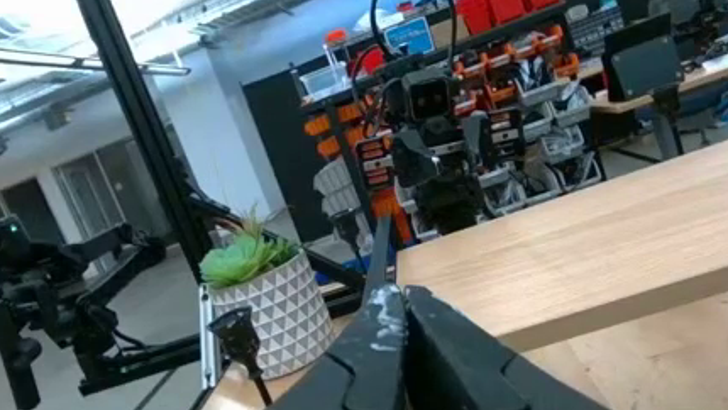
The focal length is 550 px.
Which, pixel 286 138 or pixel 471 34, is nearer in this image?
pixel 471 34

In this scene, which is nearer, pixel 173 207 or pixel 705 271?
pixel 705 271

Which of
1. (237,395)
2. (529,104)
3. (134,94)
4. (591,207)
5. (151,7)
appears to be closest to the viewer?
(591,207)

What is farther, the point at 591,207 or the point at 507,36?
the point at 507,36

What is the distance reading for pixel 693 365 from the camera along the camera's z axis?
0.416 meters

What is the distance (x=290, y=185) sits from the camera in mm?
4459

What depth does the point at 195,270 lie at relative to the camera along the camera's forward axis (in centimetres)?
77.8

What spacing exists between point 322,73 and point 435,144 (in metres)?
2.370

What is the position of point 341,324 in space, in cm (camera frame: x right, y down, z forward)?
(-3.2, 16.6, 76.2)

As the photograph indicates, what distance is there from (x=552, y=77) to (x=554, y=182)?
0.436 m

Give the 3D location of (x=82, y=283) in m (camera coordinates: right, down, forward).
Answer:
(-0.437, 0.122, 0.833)

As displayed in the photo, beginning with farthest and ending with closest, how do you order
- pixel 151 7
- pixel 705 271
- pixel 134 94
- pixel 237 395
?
pixel 151 7, pixel 134 94, pixel 237 395, pixel 705 271

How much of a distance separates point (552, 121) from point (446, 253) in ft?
6.611

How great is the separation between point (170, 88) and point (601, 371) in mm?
4587

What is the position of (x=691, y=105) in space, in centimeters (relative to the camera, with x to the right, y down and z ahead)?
(187.0, -56.5, 320.4)

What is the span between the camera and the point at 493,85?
2.365m

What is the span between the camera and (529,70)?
7.589ft

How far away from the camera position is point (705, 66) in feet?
7.258

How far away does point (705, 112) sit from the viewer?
326.2 cm

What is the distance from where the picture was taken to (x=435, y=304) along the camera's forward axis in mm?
95

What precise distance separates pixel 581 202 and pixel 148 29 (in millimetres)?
4253

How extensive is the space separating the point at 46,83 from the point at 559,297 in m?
4.868

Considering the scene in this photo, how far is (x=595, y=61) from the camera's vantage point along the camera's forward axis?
237.3 cm
